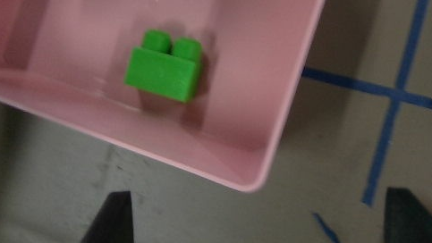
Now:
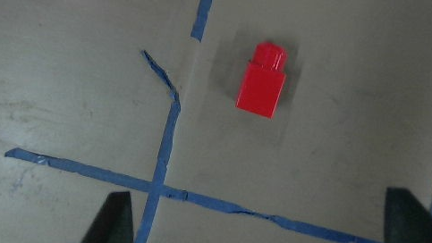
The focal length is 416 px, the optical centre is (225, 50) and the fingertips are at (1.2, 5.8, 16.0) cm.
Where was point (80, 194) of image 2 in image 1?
out of view
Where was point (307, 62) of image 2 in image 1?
out of view
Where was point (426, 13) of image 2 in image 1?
out of view
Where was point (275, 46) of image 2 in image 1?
out of view
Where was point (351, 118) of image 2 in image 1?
out of view
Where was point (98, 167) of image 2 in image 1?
out of view
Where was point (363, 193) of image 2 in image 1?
out of view
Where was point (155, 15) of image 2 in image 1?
[326, 180]
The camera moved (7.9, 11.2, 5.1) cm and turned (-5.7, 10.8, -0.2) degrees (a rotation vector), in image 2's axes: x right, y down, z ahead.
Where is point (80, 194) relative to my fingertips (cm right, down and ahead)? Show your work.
In image 1: out of view, so can't triangulate
Depth ≈ 36.3 cm
Right of the camera = (x − centre x) × depth ÷ focal length = (80 − 225) × 36.3 ÷ 416 = -12.7 cm
Down from the camera = (y − centre y) × depth ÷ focal length = (194 − 50) × 36.3 ÷ 416 = 12.6 cm
From the fingertips = (right, down, depth) − fingertips = (-12.7, 12.6, 36.3) − (1.2, 5.8, 16.0) = (-13.9, 6.8, 20.3) cm
Between the fingers? no
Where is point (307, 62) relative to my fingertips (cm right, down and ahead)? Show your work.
In image 1: out of view, so can't triangulate
Depth ≈ 35.8 cm
Right of the camera = (x − centre x) × depth ÷ focal length = (307 − 225) × 35.8 ÷ 416 = 7.1 cm
Down from the camera = (y − centre y) × depth ÷ focal length = (62 − 50) × 35.8 ÷ 416 = 1.0 cm
From the fingertips = (right, down, depth) − fingertips = (7.1, 1.0, 35.8) − (1.2, 5.8, 16.0) = (5.9, -4.8, 19.8) cm
Between the fingers? no
